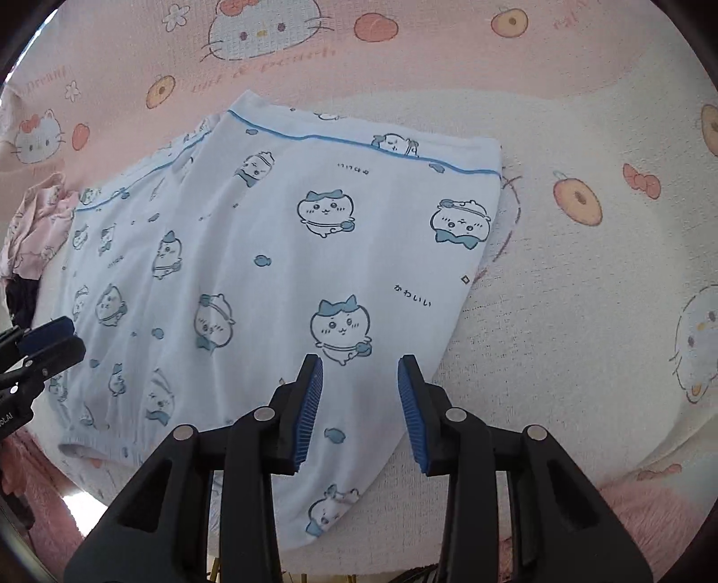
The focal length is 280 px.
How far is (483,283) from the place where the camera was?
0.179 metres

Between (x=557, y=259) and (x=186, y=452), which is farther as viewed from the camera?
(x=557, y=259)

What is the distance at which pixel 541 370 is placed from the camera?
15.8cm

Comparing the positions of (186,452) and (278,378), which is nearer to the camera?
(186,452)

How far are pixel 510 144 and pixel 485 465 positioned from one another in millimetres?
289

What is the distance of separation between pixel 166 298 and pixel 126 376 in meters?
0.082

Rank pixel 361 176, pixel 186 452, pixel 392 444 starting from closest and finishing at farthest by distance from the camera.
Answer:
pixel 186 452, pixel 392 444, pixel 361 176

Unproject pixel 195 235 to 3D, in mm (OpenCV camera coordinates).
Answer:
(-137, -54, 203)

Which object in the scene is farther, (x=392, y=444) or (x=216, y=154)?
(x=216, y=154)

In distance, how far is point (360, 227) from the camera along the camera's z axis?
191mm

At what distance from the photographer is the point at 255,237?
196 mm

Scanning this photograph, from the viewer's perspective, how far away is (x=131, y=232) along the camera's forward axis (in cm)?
22.4

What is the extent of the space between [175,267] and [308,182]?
13.3 cm

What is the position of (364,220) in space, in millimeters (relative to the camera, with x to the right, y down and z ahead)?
(6, -55, 192)

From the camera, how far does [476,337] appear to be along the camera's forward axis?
169mm

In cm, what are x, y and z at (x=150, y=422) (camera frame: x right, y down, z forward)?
(-16.8, 10.1, 16.0)

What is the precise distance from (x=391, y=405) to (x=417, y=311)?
0.061 m

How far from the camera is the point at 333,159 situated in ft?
0.701

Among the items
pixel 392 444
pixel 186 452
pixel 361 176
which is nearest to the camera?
pixel 186 452

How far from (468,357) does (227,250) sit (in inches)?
7.48

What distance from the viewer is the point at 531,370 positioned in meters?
0.159

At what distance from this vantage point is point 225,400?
0.528 ft
